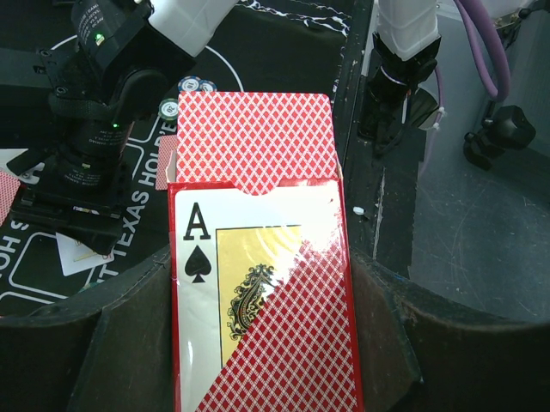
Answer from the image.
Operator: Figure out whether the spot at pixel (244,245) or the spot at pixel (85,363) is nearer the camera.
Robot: the spot at pixel (85,363)
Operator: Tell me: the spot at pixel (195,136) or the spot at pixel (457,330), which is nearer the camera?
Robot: the spot at pixel (457,330)
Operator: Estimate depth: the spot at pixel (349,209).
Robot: around 19.8 in
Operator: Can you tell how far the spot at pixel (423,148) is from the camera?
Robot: around 22.0 in
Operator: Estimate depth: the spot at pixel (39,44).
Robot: around 21.6 in
